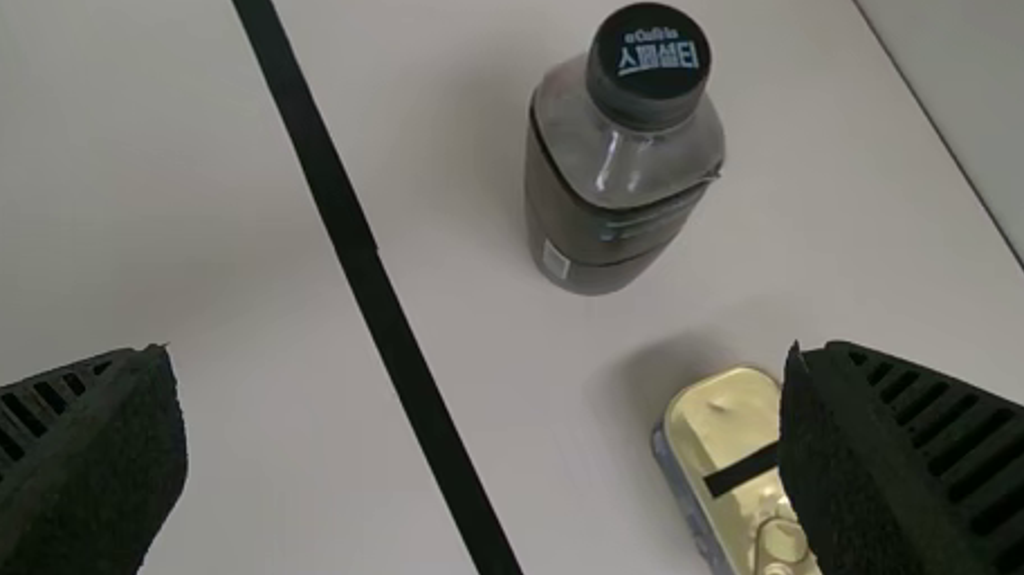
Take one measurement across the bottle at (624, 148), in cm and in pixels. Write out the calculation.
True span ~ 7.3 cm
Edges: (528, 148), (724, 148)
Span in pixels = 724 - 528 = 196 px
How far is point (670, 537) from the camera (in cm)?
40.5
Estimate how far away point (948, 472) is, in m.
0.085
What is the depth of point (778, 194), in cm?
46.0
